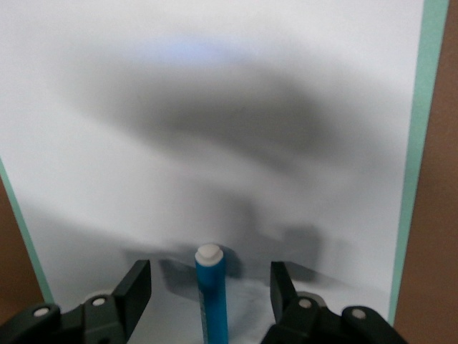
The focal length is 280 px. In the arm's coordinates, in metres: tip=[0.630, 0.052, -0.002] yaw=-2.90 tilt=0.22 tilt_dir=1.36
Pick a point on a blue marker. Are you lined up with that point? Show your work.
Blue marker: at (212, 297)
Where the gripper would land: (212, 274)
Gap right in the picture ≈ 0.002 m
Gap up in the picture ≈ -0.005 m
Picture right, in the arm's axes = (cos(yaw), sin(yaw)) = (cos(-2.90), sin(-2.90)) = (-0.971, -0.239)
Picture up, in the arm's axes = (-sin(yaw), cos(yaw)) = (0.239, -0.971)
Move = gap right * picture right + gap up * picture up = 0.002 * (-0.971, -0.239) + (-0.005) * (0.239, -0.971) = (-0.003, 0.004) m
Goal = tip + move = (0.630, 0.052) + (-0.003, 0.004) = (0.627, 0.056) m
Distance to move = sqrt((-0.003)^2 + 0.004^2) = 0.005 m
Lined up (within 0.02 m)? 0.005 < 0.02, so yes
